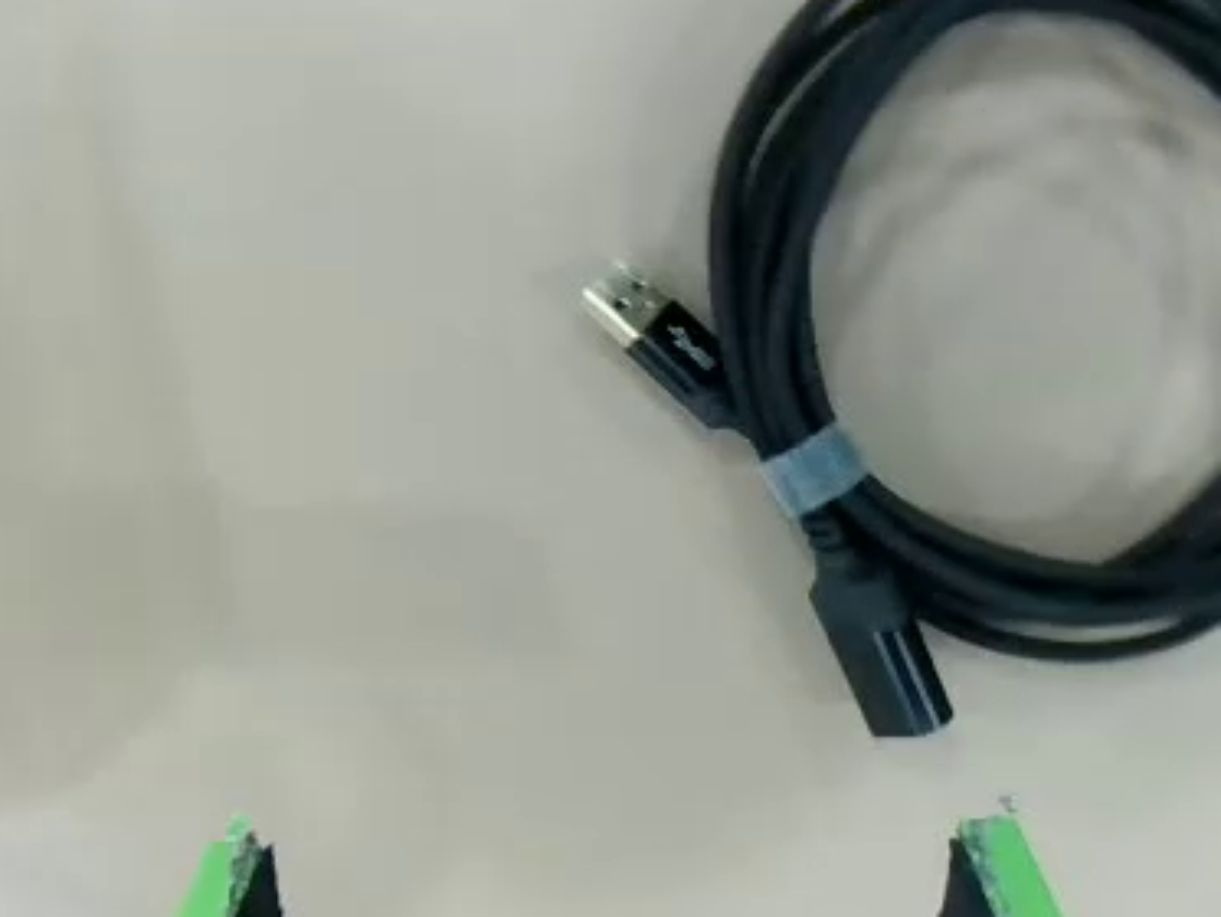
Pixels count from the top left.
the thicker black connector @ (869,623) width across (m) = 0.016
the thicker black connector @ (869,623) tip-to-tip length (m) = 0.035
